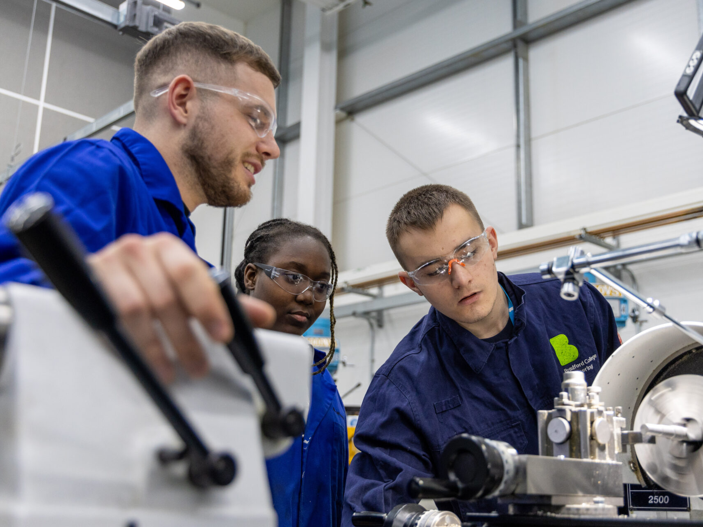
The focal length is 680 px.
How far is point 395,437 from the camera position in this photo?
4.57 ft

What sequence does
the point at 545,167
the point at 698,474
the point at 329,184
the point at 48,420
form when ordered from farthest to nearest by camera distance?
the point at 329,184, the point at 545,167, the point at 698,474, the point at 48,420

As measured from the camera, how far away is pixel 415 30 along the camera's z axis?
19.4ft

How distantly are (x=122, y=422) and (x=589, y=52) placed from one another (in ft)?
16.2

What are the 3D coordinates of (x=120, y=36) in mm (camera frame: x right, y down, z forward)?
(-1318, -1292, 3892)

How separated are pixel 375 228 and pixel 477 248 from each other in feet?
14.0

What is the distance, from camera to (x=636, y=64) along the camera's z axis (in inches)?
175

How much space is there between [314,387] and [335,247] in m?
4.42

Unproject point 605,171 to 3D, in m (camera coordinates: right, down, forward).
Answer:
(1.69, -0.61, 4.51)

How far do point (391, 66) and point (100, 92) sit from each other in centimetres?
279

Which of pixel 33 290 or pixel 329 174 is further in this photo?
pixel 329 174

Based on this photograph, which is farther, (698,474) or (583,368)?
(583,368)

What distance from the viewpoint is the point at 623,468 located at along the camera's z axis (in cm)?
112

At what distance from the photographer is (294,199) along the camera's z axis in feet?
21.1

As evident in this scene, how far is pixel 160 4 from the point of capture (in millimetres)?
3074

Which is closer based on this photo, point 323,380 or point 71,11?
point 323,380

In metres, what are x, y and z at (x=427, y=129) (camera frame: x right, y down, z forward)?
(0.63, -1.11, 5.62)

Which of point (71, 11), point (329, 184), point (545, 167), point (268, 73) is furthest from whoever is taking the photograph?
point (329, 184)

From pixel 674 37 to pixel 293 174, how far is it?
11.5ft

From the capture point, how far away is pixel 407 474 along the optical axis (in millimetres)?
1282

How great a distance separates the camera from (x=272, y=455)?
1.79 ft

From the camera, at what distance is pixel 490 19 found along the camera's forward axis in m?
5.36

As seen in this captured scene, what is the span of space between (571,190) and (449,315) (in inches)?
134
